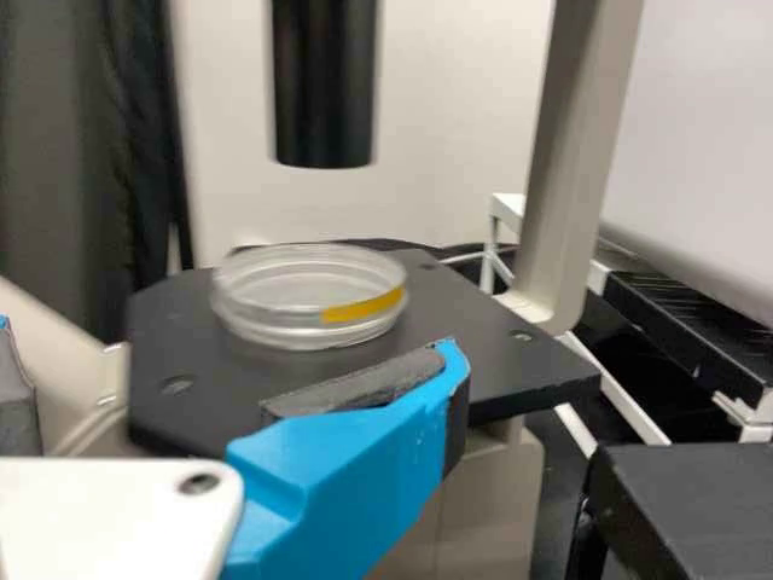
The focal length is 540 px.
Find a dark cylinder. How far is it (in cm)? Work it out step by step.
Position in the image: (323, 85)
Edge pixels: (273, 84), (375, 84)
Apparent size = 375 - 273 = 102 px
Real size ~ 4.1 cm
Distance = focal length * real size / apparent size = 540 * 4.1 / 102 = 21.7 cm
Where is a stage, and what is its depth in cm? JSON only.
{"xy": [507, 351], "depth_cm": 25.2}
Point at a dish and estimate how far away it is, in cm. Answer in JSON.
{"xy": [311, 297], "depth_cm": 24.7}
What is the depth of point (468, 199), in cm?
102.3
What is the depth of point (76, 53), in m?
0.762
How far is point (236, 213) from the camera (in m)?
0.974
